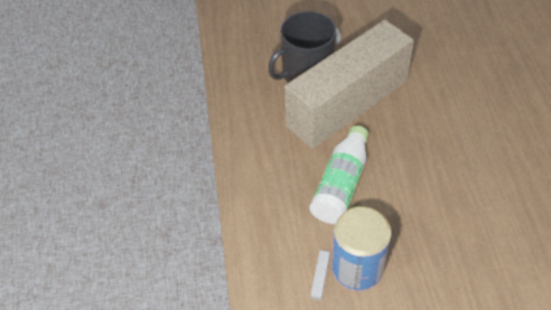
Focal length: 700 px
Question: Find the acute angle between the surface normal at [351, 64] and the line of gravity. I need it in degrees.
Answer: 0

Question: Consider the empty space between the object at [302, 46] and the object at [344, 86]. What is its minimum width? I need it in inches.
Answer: 0.9

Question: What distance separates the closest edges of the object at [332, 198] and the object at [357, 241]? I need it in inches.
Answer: 1.3

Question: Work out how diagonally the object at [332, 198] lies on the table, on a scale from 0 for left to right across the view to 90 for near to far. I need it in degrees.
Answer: 68

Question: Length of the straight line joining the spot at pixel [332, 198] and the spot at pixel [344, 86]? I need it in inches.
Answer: 7.2

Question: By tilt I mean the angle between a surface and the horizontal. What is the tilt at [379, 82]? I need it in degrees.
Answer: 90

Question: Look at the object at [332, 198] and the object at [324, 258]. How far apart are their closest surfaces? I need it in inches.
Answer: 2.0

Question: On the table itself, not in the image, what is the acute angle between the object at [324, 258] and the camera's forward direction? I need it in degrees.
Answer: 15

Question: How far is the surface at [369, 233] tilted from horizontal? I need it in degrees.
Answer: 0

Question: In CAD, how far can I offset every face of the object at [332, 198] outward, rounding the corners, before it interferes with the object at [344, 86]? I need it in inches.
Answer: 1.0

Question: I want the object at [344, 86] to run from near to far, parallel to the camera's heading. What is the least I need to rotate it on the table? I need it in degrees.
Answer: 52

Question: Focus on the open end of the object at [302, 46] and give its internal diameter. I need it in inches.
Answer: 3.5

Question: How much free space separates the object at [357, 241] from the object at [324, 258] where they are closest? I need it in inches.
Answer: 0.2

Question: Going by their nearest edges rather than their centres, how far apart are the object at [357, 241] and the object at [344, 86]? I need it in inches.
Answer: 7.3

